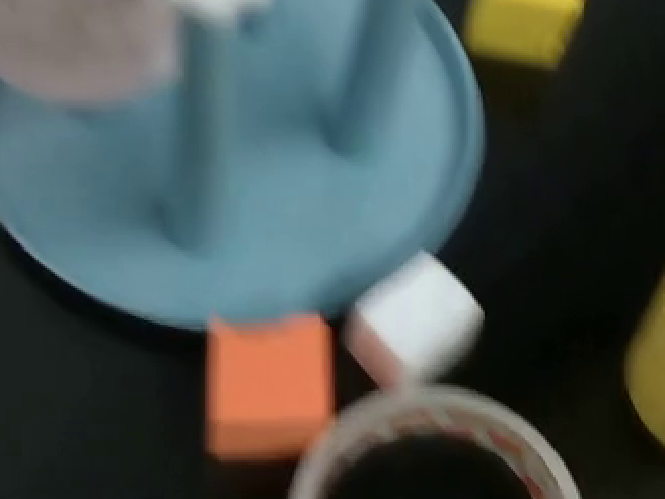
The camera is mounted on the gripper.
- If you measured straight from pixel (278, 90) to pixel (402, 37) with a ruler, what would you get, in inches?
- Around 3.9 in.
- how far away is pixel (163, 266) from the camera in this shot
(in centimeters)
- Around 49.8 cm.
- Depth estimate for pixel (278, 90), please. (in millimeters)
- Around 557 mm.
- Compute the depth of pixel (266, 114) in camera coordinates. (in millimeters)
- Around 550 mm.
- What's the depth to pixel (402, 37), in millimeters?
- Around 474 mm.
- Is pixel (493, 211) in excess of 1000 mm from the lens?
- No.
